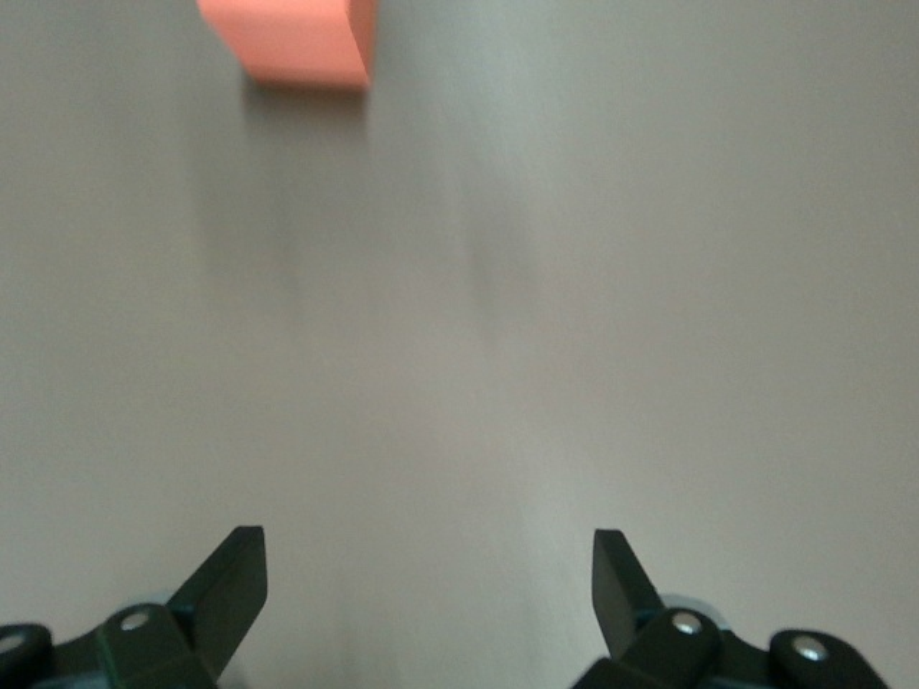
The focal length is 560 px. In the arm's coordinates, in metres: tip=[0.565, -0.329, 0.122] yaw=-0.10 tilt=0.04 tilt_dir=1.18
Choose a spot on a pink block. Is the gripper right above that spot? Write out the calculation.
Pink block: at (289, 42)
Spot straight below the gripper: (442, 457)
Gap right in the image ≈ -0.064 m
Gap up in the image ≈ 0.202 m
Image right, in the arm's axes = (cos(yaw), sin(yaw)) = (cos(-0.10), sin(-0.10)) = (0.995, -0.100)
Image up, in the arm's axes = (-sin(yaw), cos(yaw)) = (0.100, 0.995)
Move = gap right × image right + gap up × image up = -0.064 × (0.995, -0.100) + 0.202 × (0.100, 0.995) = (-0.043, 0.207) m
Target = tip + move = (0.565, -0.329) + (-0.043, 0.207) = (0.522, -0.122) m
Length of the move = √((-0.043)² + 0.207²) = 0.211 m
Lined up (within 0.02 m)? 0.211 ≥ 0.02, so no
